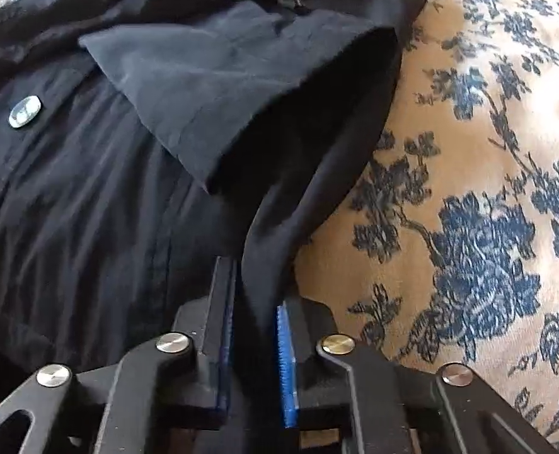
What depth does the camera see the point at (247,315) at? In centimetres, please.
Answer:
roughly 11.4 cm
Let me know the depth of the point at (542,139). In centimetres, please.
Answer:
roughly 16.8 cm
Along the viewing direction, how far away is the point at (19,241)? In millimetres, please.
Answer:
roughly 161 mm
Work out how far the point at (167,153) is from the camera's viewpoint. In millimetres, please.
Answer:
roughly 167 mm
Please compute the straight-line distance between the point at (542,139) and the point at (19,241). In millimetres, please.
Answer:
roughly 273 mm
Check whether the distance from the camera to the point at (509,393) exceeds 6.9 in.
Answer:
no
